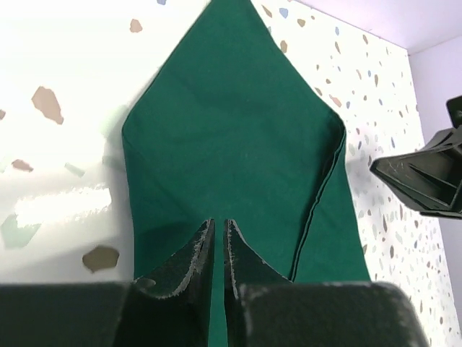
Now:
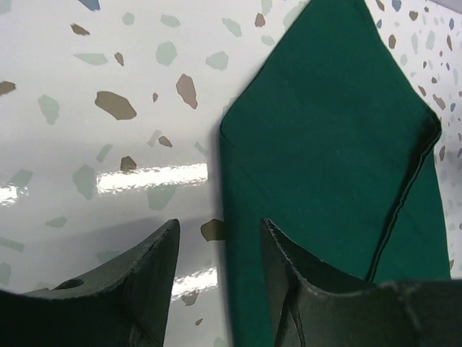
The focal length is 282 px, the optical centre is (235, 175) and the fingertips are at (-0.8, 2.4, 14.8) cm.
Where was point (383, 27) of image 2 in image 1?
[273, 33]
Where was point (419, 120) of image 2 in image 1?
[323, 121]
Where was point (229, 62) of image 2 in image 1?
[102, 72]
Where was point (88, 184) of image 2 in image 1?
out of view
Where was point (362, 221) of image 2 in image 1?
[278, 222]
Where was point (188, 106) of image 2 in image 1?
[50, 122]
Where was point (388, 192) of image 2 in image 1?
[301, 191]
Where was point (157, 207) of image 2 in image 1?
[18, 244]
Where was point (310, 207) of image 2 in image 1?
[219, 215]
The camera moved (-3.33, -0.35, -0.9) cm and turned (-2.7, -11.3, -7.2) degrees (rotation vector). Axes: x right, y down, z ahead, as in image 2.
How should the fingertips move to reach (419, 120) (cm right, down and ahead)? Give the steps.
In image 1: (323, 121)
Lens distortion: too large to triangulate
Depth by eye ≈ 29.6 cm
Right of the camera ≈ 19.6 cm
Down from the camera ≈ -5.9 cm
Offset = (right, down, depth) − fingertips = (19.6, -5.9, 29.6) − (-0.8, 2.4, 14.8) = (20.4, -8.3, 14.8) cm
Between the fingers? no
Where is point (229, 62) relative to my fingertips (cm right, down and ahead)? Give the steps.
In image 1: (102, 72)
Lens distortion: small
Corrected for the turn = (102, 72) rotated by (2.7, 11.3, 7.2) degrees = (177, 52)
Disparity in x = 177 − 229 = -52 px
Pixels from centre = 177 − 235 = -58 px
Depth = (focal length × move right − pixels from centre × move ahead) ÷ disparity = (282 × (-3.33) − (-58) × (-0.9)) ÷ (-52) = (-939.06 − 52.2) ÷ (-52) = -991.26 ÷ (-52) = 19.1 cm
Right of the camera = (x − centre x) × depth ÷ focal length = (229 − 235) × 19.1 ÷ 282 = -0.4 cm
Down from the camera = (y − centre y) × depth ÷ focal length = (62 − 175) × 19.1 ÷ 282 = -7.7 cm
Offset = (right, down, depth) − fingertips = (-0.4, -7.7, 19.1) − (-0.8, 2.4, 14.8) = (0.4, -10.1, 4.3) cm
Between the fingers? no
